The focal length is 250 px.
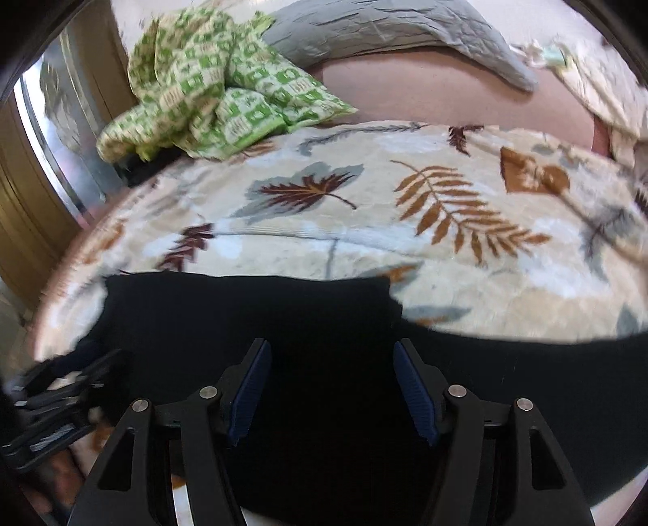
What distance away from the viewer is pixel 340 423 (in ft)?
0.353

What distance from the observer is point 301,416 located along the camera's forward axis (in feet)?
0.365

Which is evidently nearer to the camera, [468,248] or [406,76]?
[468,248]

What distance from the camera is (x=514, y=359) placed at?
0.107 meters

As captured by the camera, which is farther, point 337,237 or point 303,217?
point 303,217

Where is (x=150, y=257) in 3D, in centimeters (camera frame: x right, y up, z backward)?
(-22.0, 2.7, -24.6)

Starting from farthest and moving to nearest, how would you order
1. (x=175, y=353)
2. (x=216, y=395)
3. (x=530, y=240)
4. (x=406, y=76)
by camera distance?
(x=406, y=76), (x=530, y=240), (x=175, y=353), (x=216, y=395)

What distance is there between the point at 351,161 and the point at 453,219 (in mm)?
158

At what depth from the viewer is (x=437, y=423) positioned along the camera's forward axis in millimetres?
62

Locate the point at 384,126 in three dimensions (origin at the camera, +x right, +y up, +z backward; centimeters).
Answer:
(9.6, 27.3, -37.7)

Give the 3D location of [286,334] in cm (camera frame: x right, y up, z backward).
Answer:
(-2.4, -3.0, -13.4)

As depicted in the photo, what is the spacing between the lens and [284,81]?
13.87 inches

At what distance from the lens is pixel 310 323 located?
13.6 centimetres

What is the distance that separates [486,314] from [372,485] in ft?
0.416

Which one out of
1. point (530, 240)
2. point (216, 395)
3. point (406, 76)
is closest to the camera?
point (216, 395)

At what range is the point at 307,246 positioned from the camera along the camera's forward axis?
210 mm

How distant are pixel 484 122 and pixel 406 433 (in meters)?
0.529

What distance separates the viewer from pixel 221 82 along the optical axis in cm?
33.3

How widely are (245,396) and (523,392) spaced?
0.138 m

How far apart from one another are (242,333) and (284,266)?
0.078 m

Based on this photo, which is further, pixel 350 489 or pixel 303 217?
pixel 303 217

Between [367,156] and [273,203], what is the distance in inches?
5.49

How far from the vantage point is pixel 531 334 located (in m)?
0.125
